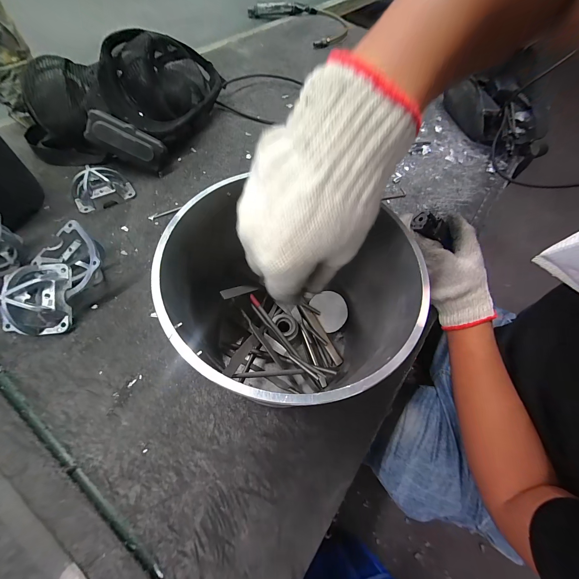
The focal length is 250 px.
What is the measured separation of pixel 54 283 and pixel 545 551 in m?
0.551

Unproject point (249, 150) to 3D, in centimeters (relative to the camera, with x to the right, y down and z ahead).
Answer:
(-8.0, -27.5, 50.2)

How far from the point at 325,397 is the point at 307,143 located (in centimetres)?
12.9

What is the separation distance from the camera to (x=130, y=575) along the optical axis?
22.1cm

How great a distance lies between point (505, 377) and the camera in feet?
1.027

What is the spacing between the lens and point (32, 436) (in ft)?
0.846

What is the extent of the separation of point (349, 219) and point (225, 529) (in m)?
0.293

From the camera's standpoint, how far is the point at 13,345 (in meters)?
0.293

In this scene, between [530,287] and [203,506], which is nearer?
[203,506]

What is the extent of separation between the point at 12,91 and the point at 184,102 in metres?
0.269

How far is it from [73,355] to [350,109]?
370 millimetres

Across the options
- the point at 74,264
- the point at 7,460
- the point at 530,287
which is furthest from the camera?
the point at 530,287

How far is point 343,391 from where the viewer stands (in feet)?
0.432

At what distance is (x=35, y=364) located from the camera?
0.287m

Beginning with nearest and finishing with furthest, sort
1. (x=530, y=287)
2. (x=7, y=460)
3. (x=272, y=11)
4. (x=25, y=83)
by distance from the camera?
(x=7, y=460), (x=25, y=83), (x=272, y=11), (x=530, y=287)

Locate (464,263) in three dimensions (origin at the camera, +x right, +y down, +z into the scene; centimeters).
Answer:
(21.4, -3.2, 31.0)

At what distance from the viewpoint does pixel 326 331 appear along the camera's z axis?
0.304 metres

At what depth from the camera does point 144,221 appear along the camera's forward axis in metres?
0.397

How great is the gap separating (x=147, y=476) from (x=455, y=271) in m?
0.400

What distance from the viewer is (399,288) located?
0.198 m

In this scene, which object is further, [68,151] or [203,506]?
[68,151]

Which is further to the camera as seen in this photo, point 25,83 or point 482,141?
point 482,141

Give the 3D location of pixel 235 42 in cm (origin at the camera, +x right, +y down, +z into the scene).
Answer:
(-15.1, -69.2, 70.9)
